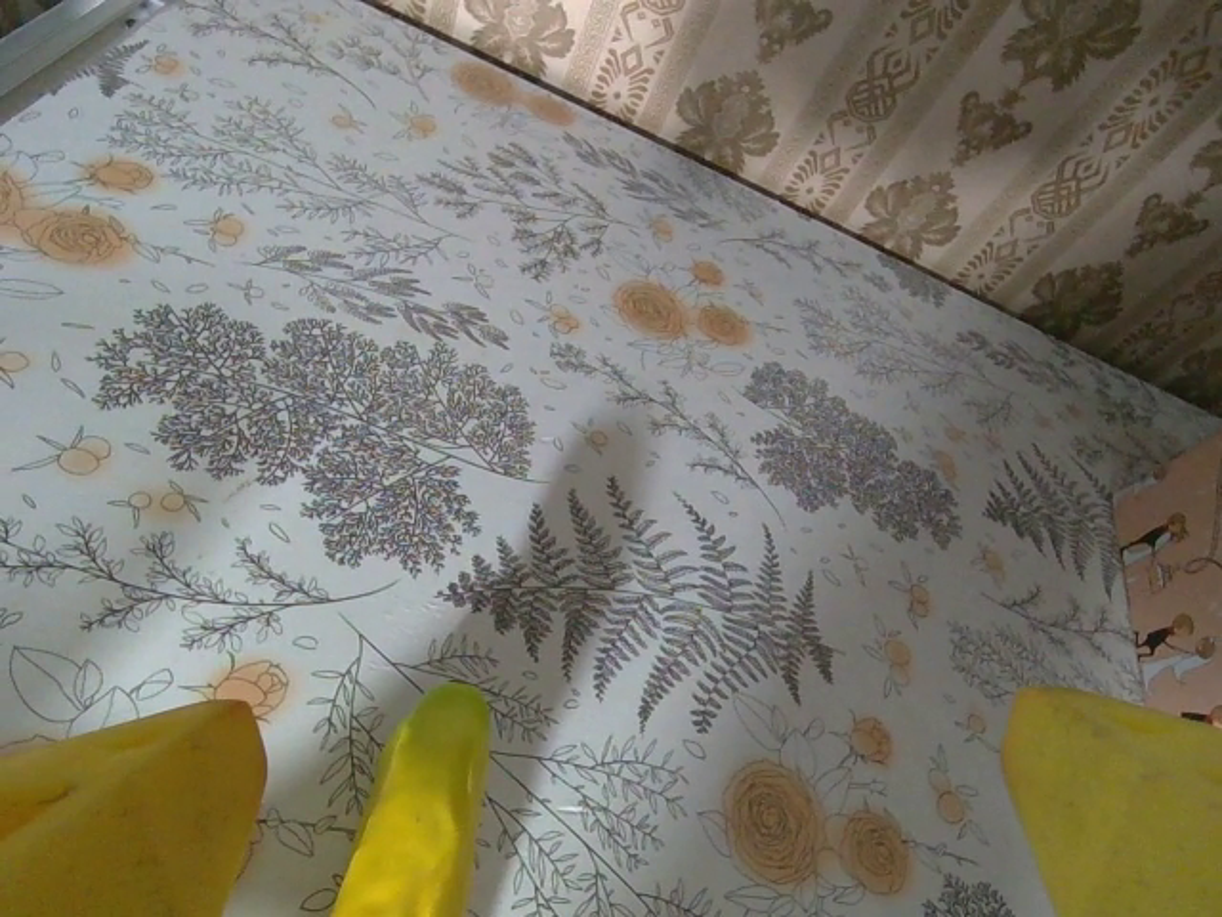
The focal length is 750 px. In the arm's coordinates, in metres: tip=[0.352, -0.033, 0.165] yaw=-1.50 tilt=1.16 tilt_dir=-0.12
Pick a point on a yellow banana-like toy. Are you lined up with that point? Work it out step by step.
Yellow banana-like toy: pixel (421, 803)
Going straight down, the gripper lands at: (466, 860)
Offset right in the image: about -0.011 m
Offset up in the image: about 0.011 m
Image right, in the arm's axes = (cos(yaw), sin(yaw)) = (cos(-1.50), sin(-1.50)) = (0.071, -0.997)
Image up, in the arm's axes = (-sin(yaw), cos(yaw)) = (0.997, 0.071)
Move = offset right * image right + offset up * image up = -0.011 * (0.071, -0.997) + 0.011 * (0.997, 0.071) = (0.010, 0.012) m
Goal = tip + move = (0.352, -0.033) + (0.010, 0.012) = (0.362, -0.021) m
Length of the move = sqrt(0.010^2 + 0.012^2) = 0.016 m
Lined up (within 0.02 m)? 0.016 < 0.02, so yes
